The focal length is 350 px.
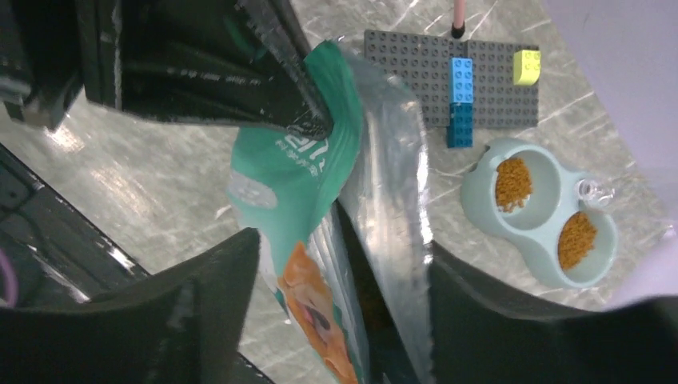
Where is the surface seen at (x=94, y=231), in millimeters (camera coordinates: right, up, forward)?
(-299, -49, 410)

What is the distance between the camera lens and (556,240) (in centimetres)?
53.5

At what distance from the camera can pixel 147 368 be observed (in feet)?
0.216

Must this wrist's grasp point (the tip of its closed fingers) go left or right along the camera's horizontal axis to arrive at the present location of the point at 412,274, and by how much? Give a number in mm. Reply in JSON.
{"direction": "right", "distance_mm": 27}

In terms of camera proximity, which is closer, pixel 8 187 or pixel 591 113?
pixel 8 187

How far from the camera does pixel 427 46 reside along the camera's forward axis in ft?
1.608

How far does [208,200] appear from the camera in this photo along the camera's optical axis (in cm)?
44.3

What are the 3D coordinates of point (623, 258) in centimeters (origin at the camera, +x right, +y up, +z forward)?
(52.7, -12.9, 65.0)

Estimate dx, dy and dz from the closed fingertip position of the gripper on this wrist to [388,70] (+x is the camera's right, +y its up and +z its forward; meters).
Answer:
(0.066, 0.183, 0.328)

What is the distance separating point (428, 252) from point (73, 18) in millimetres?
123

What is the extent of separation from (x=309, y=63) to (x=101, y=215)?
1.325ft

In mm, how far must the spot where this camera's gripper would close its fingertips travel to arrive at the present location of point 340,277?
25

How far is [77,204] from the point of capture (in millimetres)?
404

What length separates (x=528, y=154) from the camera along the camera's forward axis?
53.0cm

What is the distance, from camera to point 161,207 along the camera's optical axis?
0.429 meters

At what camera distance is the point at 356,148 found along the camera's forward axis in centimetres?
11.9

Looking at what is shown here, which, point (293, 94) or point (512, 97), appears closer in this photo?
point (293, 94)

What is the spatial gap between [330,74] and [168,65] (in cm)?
5.4

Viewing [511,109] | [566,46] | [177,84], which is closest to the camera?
[177,84]

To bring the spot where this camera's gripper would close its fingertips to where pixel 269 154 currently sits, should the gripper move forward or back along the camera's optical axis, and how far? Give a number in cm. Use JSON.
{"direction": "forward", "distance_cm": 4.2}

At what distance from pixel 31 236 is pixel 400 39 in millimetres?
514

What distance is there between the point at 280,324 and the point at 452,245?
286 millimetres

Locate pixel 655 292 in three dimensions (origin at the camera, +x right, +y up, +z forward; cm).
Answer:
(58.1, -19.1, 64.4)

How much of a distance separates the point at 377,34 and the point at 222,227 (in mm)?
331

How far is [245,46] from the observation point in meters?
0.111

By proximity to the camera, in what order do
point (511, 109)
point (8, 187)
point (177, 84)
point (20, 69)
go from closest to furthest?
point (20, 69) → point (177, 84) → point (8, 187) → point (511, 109)

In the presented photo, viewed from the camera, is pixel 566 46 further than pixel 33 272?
Yes
